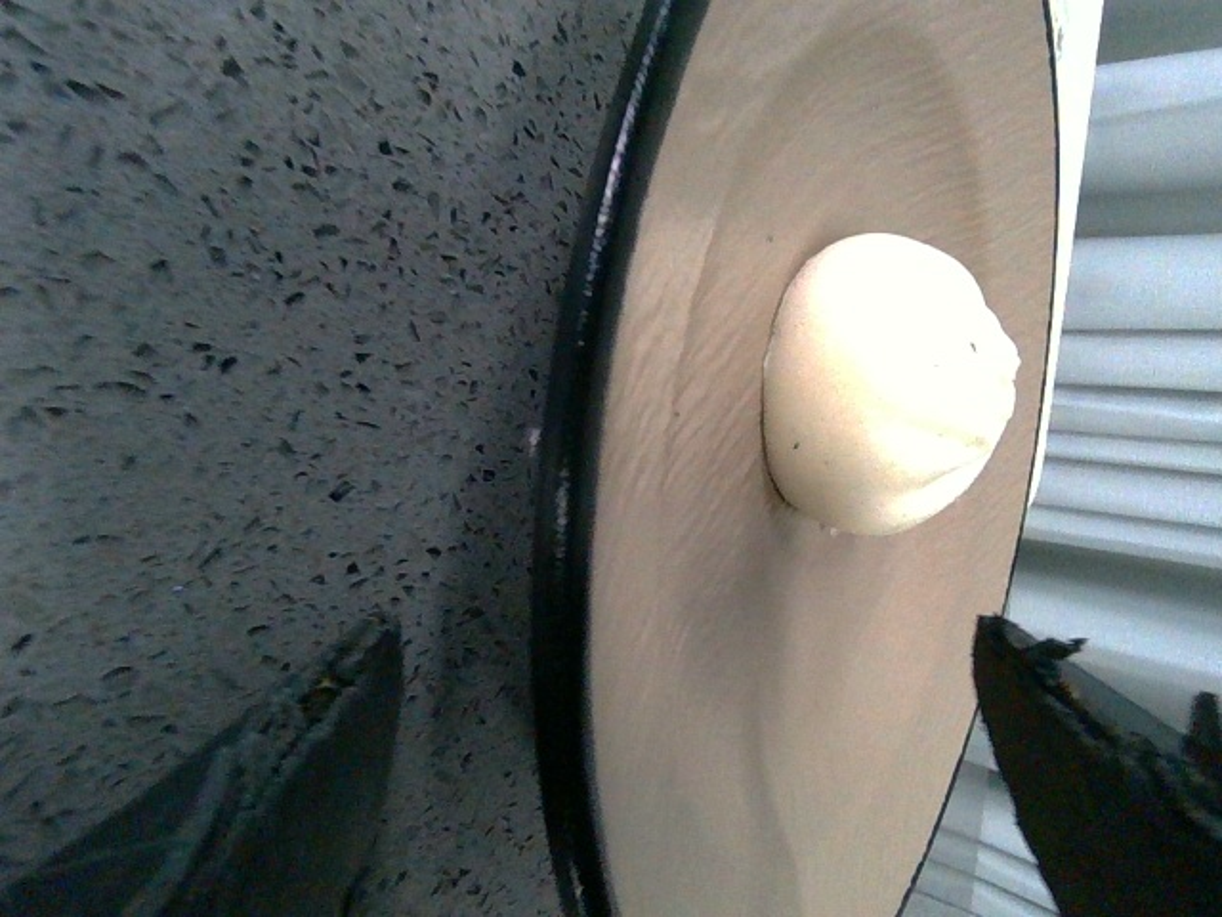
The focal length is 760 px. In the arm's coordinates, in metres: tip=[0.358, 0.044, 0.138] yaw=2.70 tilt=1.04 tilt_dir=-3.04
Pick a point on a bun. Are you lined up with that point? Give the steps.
Bun: at (888, 383)
Going straight down, the gripper lands at: (469, 598)
Offset right in the image ~ 0.043 m
Offset up in the image ~ 0.036 m
Image right, in the arm's axes = (cos(yaw), sin(yaw)) = (cos(2.70), sin(2.70)) = (-0.904, 0.427)
Image up, in the arm's axes = (-sin(yaw), cos(yaw)) = (-0.427, -0.904)
Move = offset right * image right + offset up * image up = 0.043 * (-0.904, 0.427) + 0.036 * (-0.427, -0.904) = (-0.054, -0.014) m
Goal = tip + move = (0.358, 0.044) + (-0.054, -0.014) = (0.304, 0.030) m
Distance to move = sqrt((-0.054)**2 + (-0.014)**2) = 0.056 m
Lined up (within 0.02 m)? 0.056 >= 0.02, so no
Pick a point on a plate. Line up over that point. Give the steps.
Plate: at (688, 631)
Going straight down, the gripper lands at: (469, 598)
Offset right in the image ~ 0.026 m
Offset up in the image ~ -0.006 m
Image right, in the arm's axes = (cos(yaw), sin(yaw)) = (cos(2.70), sin(2.70)) = (-0.904, 0.427)
Image up, in the arm's axes = (-sin(yaw), cos(yaw)) = (-0.427, -0.904)
Move = offset right * image right + offset up * image up = 0.026 * (-0.904, 0.427) + (-0.006) * (-0.427, -0.904) = (-0.021, 0.017) m
Goal = tip + move = (0.358, 0.044) + (-0.021, 0.017) = (0.337, 0.061) m
Distance to move = sqrt((-0.021)**2 + 0.017**2) = 0.027 m
Lined up before moving (within 0.02 m)? 0.027 >= 0.02, so no
